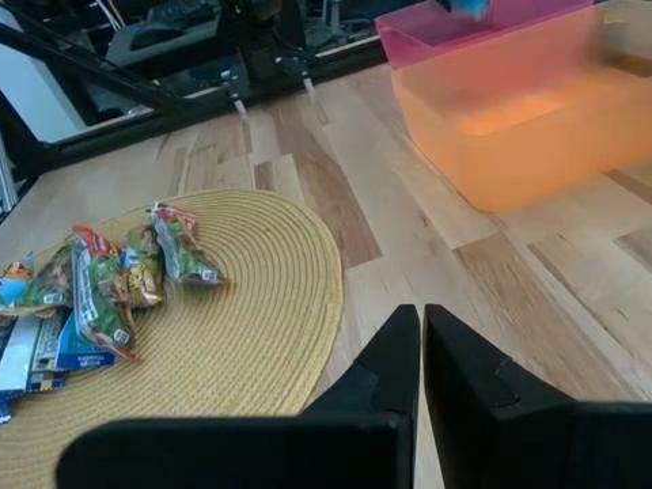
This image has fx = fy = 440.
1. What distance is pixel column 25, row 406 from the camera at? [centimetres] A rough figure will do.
30 cm.
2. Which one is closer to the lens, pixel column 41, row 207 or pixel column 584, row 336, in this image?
Pixel column 584, row 336.
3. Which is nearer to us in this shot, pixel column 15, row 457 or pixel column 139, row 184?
Pixel column 15, row 457.
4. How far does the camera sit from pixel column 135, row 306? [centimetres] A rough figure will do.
34 cm.
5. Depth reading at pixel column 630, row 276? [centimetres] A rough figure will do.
23 cm.
